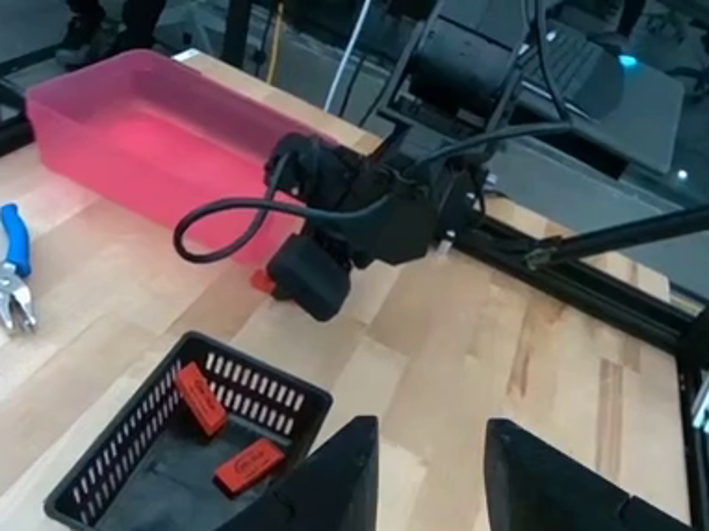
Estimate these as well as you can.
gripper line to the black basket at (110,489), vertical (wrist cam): 15.7 cm down
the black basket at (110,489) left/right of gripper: left
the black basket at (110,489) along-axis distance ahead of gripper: 21.6 cm
